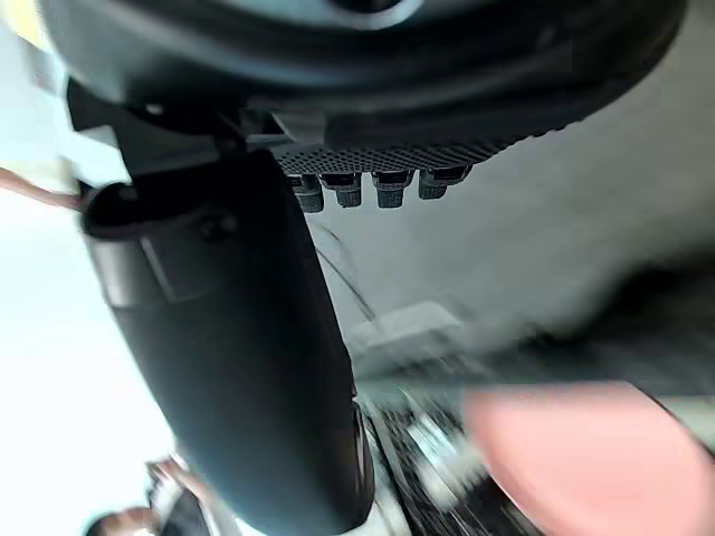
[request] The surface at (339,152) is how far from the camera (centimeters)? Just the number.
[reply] 7.2
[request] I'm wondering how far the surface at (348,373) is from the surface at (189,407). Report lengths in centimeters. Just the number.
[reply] 3.3
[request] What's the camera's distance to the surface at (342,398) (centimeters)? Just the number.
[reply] 7.2
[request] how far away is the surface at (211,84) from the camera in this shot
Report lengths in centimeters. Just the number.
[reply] 4.6
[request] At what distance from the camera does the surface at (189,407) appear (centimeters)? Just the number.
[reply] 5.4
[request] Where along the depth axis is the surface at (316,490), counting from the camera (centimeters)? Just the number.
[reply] 7.2
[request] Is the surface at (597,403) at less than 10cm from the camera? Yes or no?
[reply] no
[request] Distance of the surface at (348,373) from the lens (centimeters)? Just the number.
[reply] 7.6
